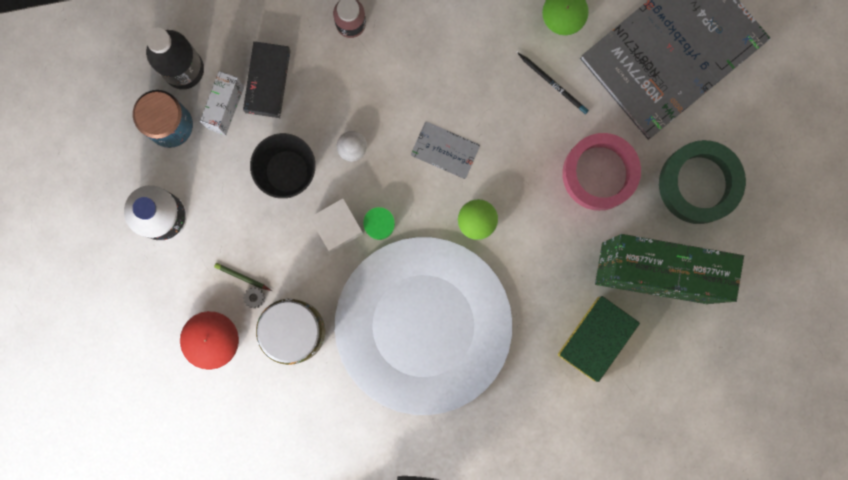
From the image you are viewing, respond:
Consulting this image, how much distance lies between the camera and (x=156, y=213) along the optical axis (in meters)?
2.12

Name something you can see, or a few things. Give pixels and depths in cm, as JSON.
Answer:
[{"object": "pen", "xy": [553, 83], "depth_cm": 227.0}, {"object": "cube", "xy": [336, 225], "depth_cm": 221.1}]

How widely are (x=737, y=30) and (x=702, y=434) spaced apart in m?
0.57

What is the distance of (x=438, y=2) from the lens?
2284 millimetres

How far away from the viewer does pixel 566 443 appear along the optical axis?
88.57 inches

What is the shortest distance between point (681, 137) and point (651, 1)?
197mm

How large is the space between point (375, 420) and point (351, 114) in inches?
17.11

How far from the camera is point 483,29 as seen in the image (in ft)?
7.49

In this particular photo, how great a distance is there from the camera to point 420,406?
2.24 metres

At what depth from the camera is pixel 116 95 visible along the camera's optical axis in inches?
89.47

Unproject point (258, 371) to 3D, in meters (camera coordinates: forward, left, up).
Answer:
(2.252, 0.233, -0.185)

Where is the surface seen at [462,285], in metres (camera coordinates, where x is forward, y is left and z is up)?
(2.255, -0.054, -0.064)

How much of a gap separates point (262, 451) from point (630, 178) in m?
0.64

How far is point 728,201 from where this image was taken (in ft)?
7.29

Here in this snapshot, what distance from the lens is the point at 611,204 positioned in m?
2.22
